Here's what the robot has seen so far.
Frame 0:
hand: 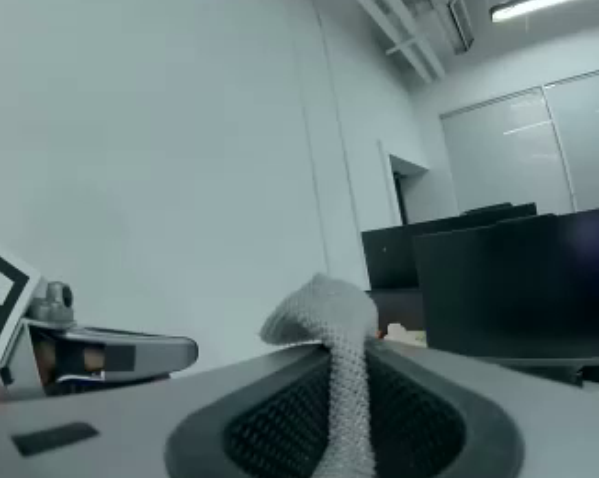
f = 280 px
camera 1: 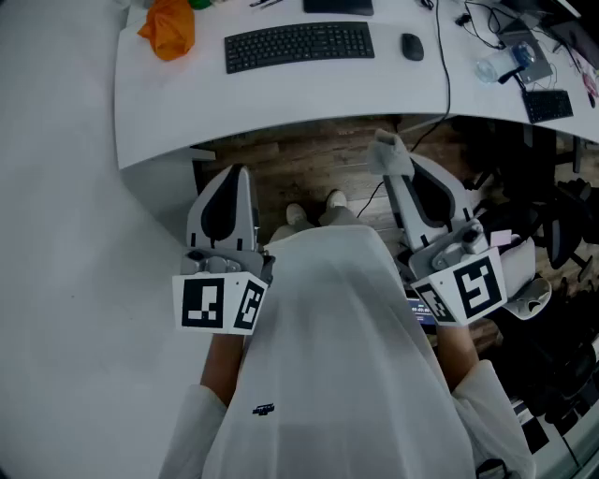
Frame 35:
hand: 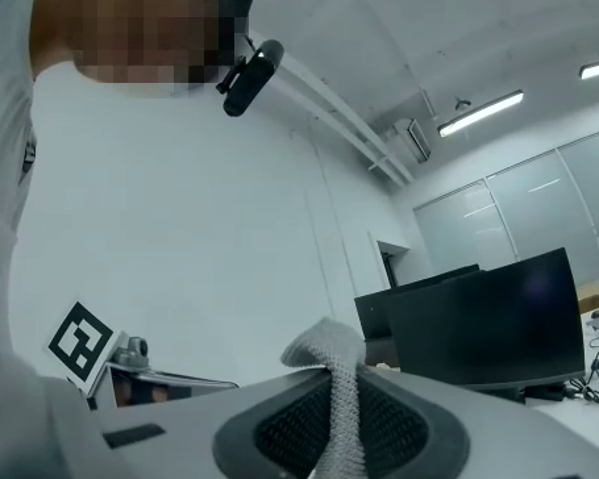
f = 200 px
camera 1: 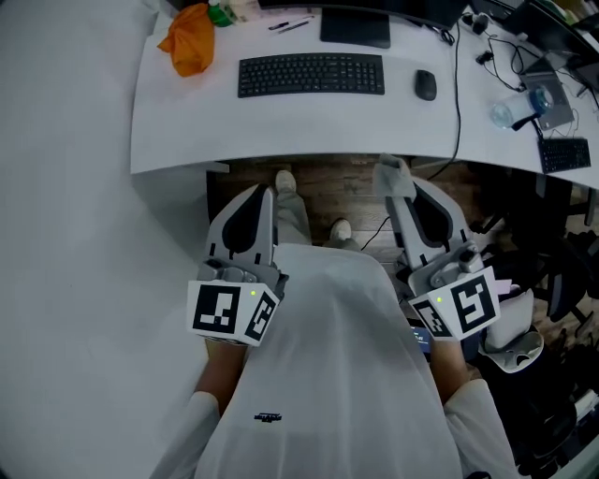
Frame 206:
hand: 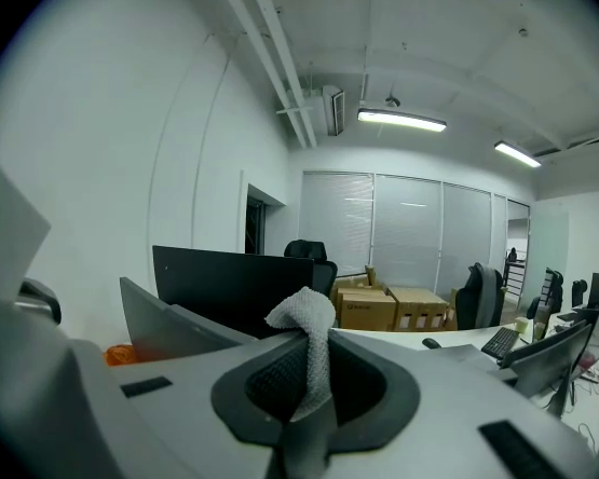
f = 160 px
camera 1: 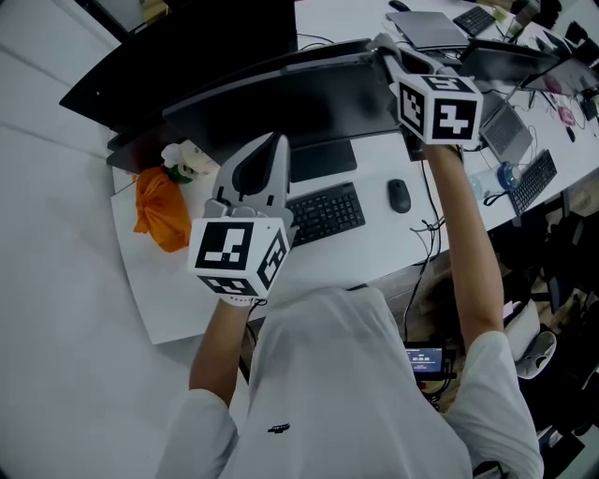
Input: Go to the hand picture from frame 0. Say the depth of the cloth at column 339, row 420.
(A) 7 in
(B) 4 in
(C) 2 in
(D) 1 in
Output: (B)
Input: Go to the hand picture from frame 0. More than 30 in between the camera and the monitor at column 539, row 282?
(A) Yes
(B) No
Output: (B)
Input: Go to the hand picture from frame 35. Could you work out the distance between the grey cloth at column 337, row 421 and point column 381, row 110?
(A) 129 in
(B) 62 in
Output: (A)
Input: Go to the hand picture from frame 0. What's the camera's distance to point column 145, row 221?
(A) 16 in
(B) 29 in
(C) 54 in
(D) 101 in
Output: (B)
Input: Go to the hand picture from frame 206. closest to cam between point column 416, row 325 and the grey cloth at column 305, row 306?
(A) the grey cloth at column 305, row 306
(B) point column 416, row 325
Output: (A)
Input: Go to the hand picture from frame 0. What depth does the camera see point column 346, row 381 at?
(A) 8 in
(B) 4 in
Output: (B)
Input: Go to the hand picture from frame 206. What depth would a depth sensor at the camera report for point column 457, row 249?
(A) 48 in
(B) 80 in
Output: (B)
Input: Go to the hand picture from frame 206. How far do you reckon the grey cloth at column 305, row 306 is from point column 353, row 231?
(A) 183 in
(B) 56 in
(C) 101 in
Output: (C)
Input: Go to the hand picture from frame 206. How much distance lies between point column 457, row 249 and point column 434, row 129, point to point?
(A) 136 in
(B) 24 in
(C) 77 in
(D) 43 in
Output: (C)
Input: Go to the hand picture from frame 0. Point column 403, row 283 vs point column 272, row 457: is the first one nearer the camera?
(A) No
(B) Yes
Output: (A)
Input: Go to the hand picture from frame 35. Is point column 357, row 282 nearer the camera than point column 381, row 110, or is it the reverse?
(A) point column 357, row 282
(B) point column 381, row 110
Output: (A)
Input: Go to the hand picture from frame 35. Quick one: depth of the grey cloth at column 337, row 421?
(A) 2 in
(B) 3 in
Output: (B)
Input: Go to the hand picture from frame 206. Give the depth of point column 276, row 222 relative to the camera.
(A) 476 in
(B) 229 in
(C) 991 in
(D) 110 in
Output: (D)
